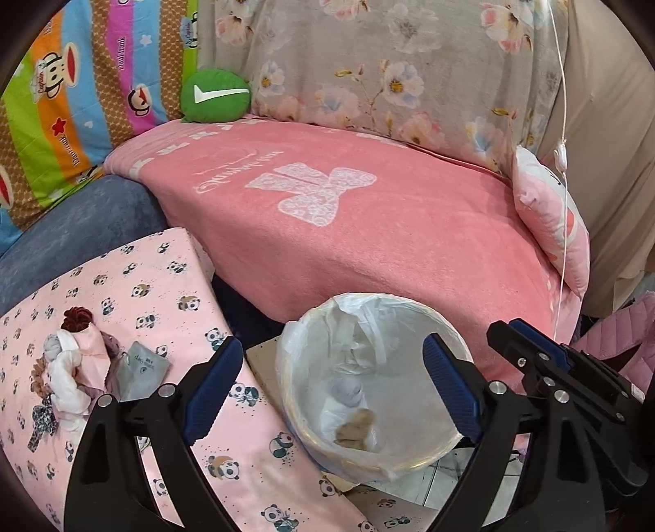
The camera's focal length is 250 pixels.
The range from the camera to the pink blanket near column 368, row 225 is 42.9 cm.
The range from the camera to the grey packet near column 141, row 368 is 22.6 cm.
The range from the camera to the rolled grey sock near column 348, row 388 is 45.2 cm.
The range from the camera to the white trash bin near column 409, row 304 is 34.7 cm.
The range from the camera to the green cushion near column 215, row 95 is 84.8 cm.
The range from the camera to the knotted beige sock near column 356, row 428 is 41.5 cm.
